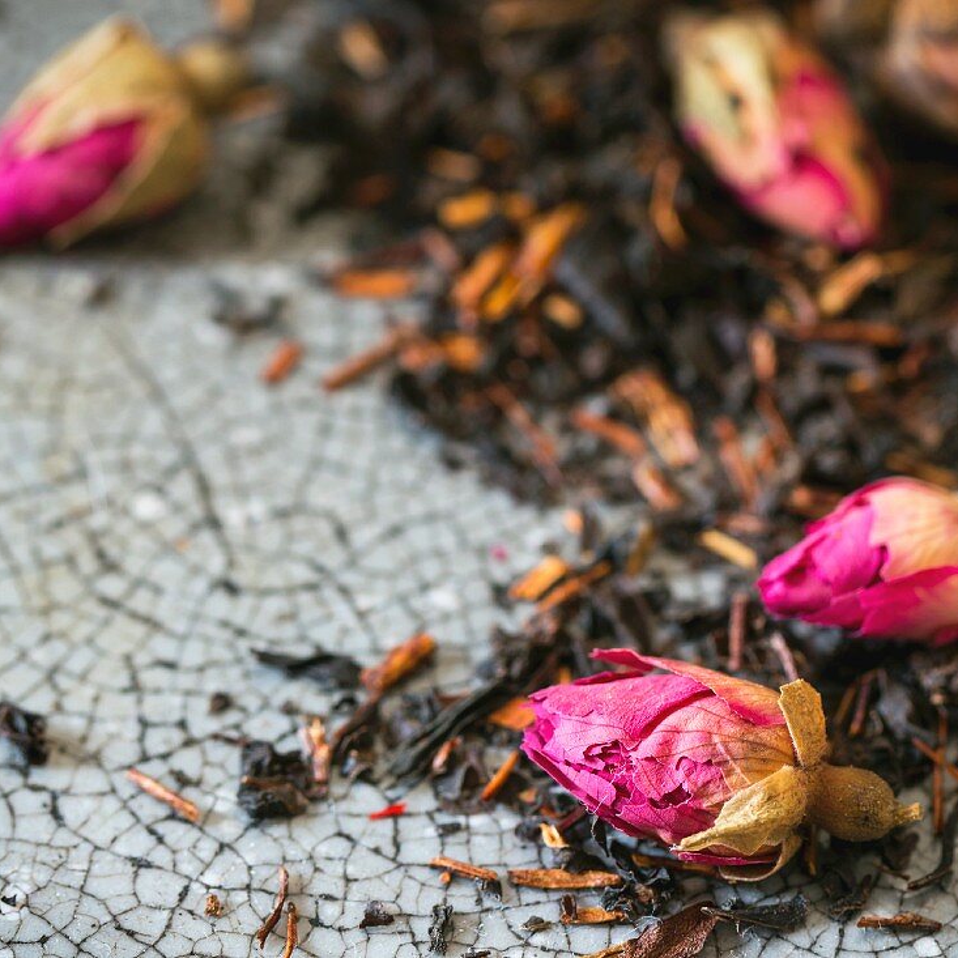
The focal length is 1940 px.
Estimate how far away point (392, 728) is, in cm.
11.8
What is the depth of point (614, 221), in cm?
14.4
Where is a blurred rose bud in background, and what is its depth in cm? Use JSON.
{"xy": [99, 139], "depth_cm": 14.0}
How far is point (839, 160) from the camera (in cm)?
13.9
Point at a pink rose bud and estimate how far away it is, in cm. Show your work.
Location: (703, 763)
Endpoints: (533, 710), (916, 818)
Apparent size = sqrt((916 - 533)**2 + (818 - 710)**2) = 398 px
True size ~ 2.2 cm
Distance from the camera = focal length * true size / apparent size = 1940 * 2.2 / 398 = 10.7 cm
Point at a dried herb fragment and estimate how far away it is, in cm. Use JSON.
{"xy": [562, 880], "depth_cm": 11.1}
